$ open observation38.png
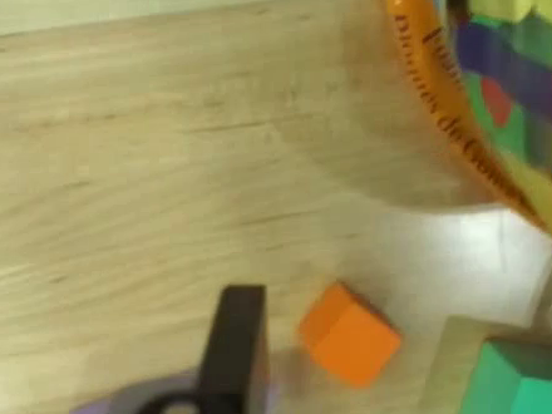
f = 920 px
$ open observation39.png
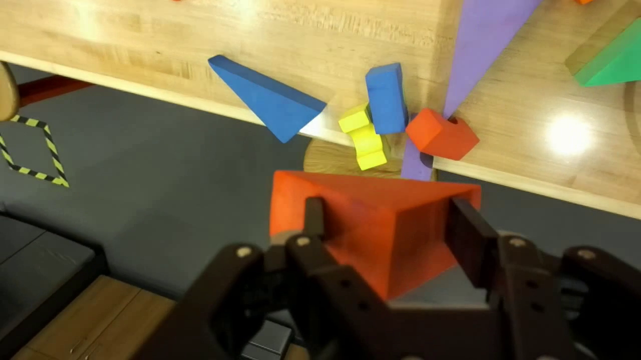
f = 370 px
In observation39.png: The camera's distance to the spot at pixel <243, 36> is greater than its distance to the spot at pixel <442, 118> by 3 inches.
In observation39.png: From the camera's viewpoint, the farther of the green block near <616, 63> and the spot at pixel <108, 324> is the spot at pixel <108, 324>.
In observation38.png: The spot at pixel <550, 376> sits 13 inches from the camera.
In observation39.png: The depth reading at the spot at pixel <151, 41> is 21 inches.
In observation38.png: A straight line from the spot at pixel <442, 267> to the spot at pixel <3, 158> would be 6 inches long.
